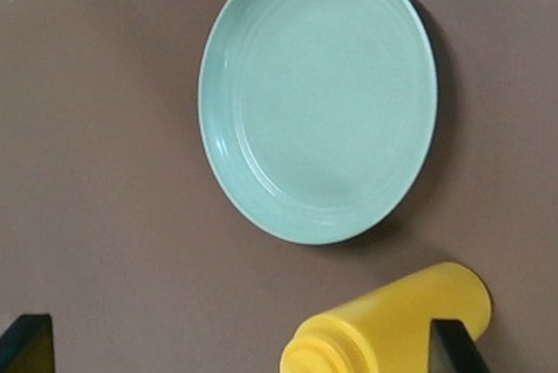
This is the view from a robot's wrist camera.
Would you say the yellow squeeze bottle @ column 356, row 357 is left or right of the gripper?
right

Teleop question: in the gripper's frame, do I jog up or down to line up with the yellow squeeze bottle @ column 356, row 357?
down

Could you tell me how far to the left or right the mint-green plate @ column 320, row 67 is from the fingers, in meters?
right: 0.035

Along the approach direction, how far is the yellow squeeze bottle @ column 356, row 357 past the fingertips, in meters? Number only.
0.102

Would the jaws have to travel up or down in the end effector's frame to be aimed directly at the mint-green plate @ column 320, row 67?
up

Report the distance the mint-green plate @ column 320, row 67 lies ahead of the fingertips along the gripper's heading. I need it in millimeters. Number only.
293

